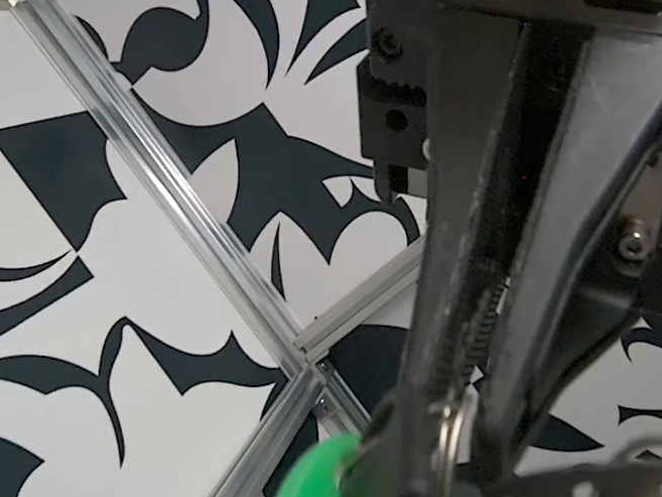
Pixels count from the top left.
Along the camera's viewing axis, the spot at x=391, y=36 is 5.9 inches out.
The distance of the spot at x=333, y=86 from the spot at x=417, y=422 is about 26.1 inches.
Measured from the camera, the farther of the spot at x=102, y=40 and the spot at x=2, y=288 is the spot at x=102, y=40.
Between the spot at x=333, y=86 and the spot at x=417, y=422, the lens is nearest to the spot at x=417, y=422.
Relative to the camera, the spot at x=352, y=291 sits at a depth of 31.3 inches.
The vector from the spot at x=102, y=40 to the spot at x=2, y=288 has a length of 12.5 inches.
Measured in 3D, the distance from the spot at x=352, y=291 to the spot at x=391, y=36 is 25.7 inches.
